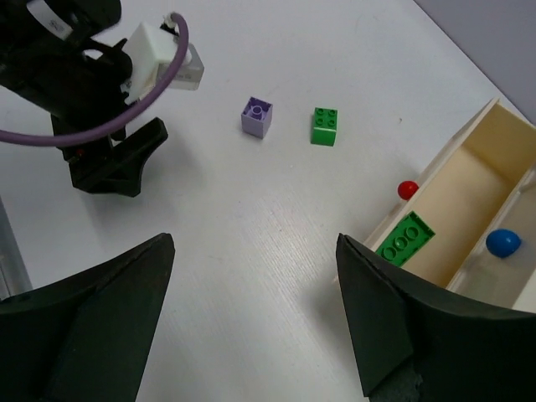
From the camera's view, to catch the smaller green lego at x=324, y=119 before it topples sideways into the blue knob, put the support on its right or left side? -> right
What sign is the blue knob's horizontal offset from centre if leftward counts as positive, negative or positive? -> negative
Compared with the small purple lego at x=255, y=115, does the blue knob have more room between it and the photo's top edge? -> yes
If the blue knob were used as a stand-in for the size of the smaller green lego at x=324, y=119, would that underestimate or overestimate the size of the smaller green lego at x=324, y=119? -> underestimate
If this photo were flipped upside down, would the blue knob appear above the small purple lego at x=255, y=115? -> yes
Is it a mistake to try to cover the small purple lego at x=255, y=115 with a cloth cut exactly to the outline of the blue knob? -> yes
